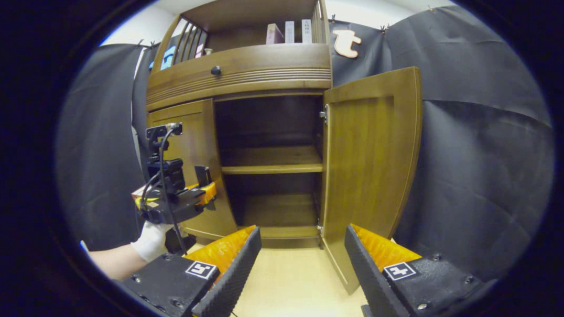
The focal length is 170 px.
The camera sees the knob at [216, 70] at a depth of 340 millimetres.
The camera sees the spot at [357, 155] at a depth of 253 millimetres.
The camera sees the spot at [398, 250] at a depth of 78 millimetres.
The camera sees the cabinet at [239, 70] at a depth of 356 millimetres.
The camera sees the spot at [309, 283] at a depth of 385 millimetres.
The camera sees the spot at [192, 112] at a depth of 391 millimetres.
